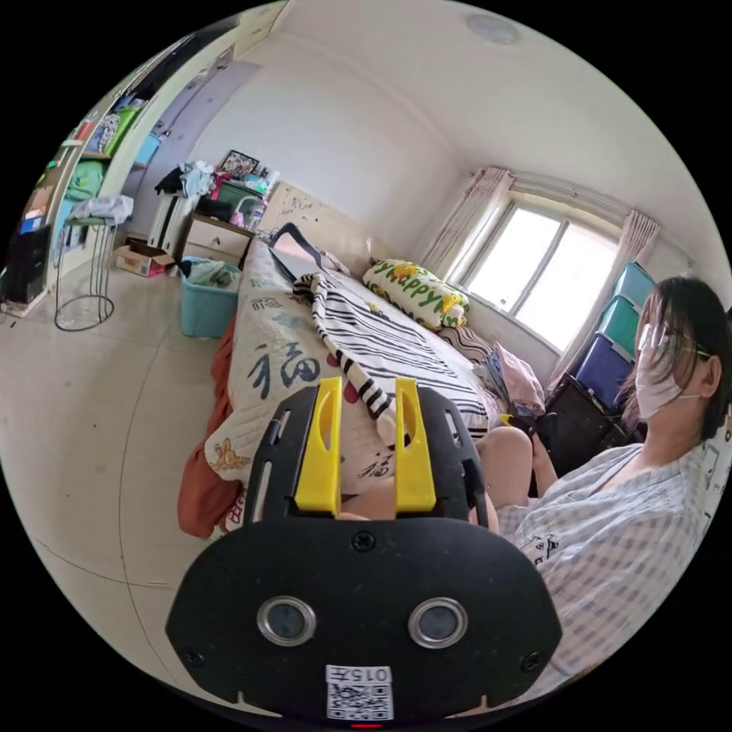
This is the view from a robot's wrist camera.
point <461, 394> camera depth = 550 millimeters
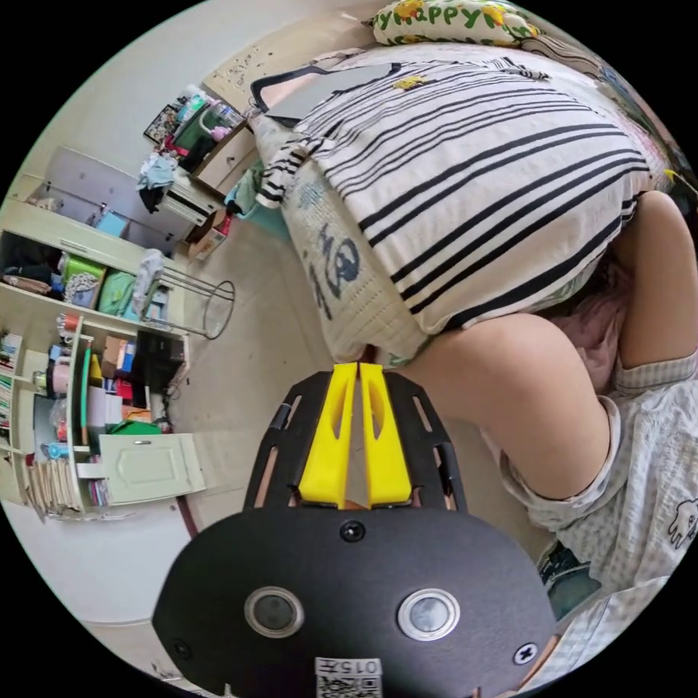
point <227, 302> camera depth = 1271 millimeters
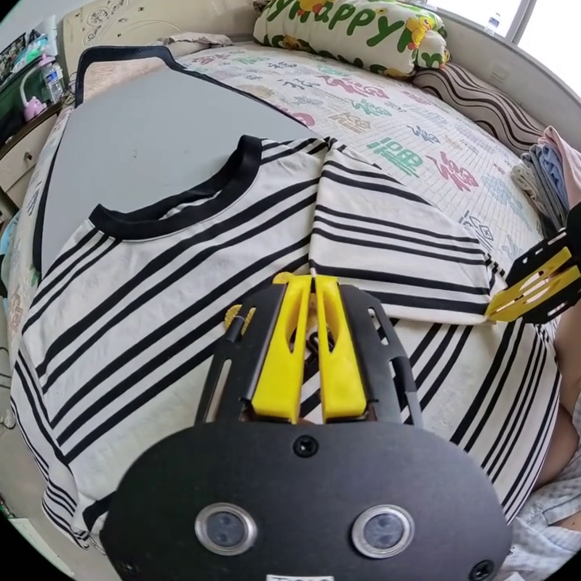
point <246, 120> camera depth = 319 millimeters
